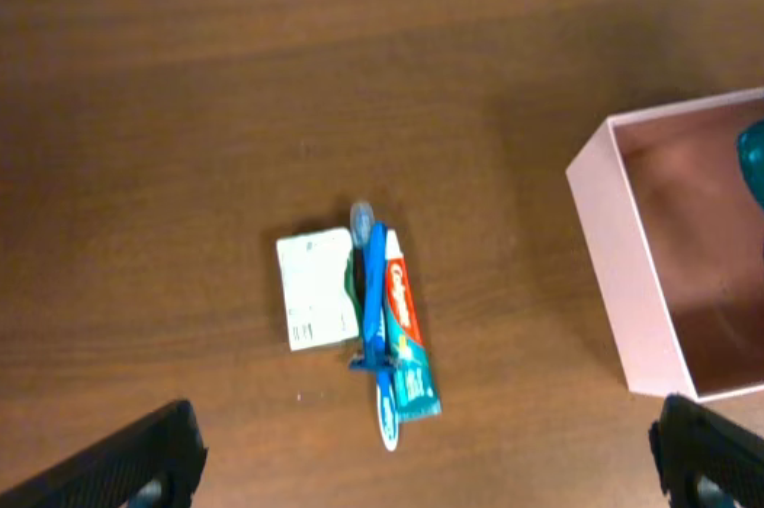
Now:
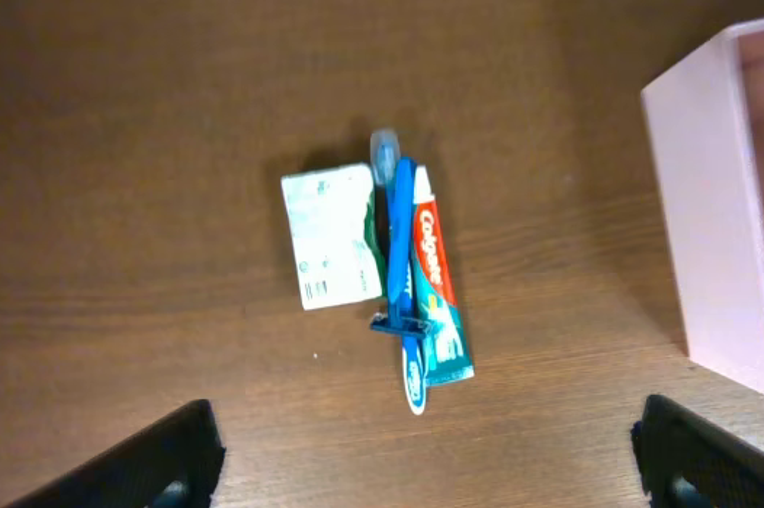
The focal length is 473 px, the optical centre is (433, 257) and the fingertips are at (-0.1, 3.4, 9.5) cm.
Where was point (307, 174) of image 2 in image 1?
[297, 237]
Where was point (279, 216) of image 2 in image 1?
[273, 273]
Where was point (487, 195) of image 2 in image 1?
[447, 254]
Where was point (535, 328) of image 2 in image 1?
[492, 367]
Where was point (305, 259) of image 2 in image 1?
[293, 306]
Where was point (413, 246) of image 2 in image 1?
[385, 294]
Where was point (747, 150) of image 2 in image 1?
[636, 210]
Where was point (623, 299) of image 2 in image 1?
[567, 338]
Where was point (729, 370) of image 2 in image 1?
[658, 386]
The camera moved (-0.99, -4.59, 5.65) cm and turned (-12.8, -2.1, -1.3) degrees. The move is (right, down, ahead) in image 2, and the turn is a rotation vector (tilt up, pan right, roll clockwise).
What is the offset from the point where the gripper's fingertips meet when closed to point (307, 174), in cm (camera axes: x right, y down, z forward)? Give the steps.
In image 1: (297, 237)
Lens distortion: small
Corrected for the turn = (297, 237) rotated by (12.8, 2.1, 1.3) degrees = (313, 126)
Shift in y = 126 - 174 = -48 px
Pixels from centre = 126 - 257 = -131 px
Depth = (focal length × move down - pixels from centre × move ahead) / shift = (473 × (-4.59) - (-131) × 5.65) / (-48) = (-2171.07 - (-740.15)) / (-48) = -1430.92 / (-48) = 29.8 cm
Right of the camera = (x - centre x) × depth / focal length = (307 - 433) × 29.8 / 473 = -7.9 cm
Down from the camera = (y - centre y) × depth / focal length = (174 - 257) × 29.8 / 473 = -5.2 cm
Offset = (right, down, depth) - fingertips = (-7.9, -5.2, 29.8) - (-0.1, 3.4, 9.5) = (-7.8, -8.6, 20.3) cm
Between the fingers? no
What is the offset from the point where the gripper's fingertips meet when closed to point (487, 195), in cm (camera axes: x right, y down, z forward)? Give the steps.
In image 1: (447, 254)
Lens distortion: small
Corrected for the turn = (447, 254) rotated by (12.8, 2.1, 1.3) degrees = (466, 147)
Shift in y = 147 - 195 = -48 px
Pixels from centre = 147 - 257 = -110 px
Depth = (focal length × move down - pixels from centre × move ahead) / shift = (473 × (-4.59) - (-110) × 5.65) / (-48) = (-2171.07 - (-621.5)) / (-48) = -1549.57 / (-48) = 32.3 cm
Right of the camera = (x - centre x) × depth / focal length = (487 - 433) × 32.3 / 473 = 3.7 cm
Down from the camera = (y - centre y) × depth / focal length = (195 - 257) × 32.3 / 473 = -4.2 cm
Offset = (right, down, depth) - fingertips = (3.7, -4.2, 32.3) - (-0.1, 3.4, 9.5) = (3.8, -7.6, 22.8) cm
Between the fingers? no
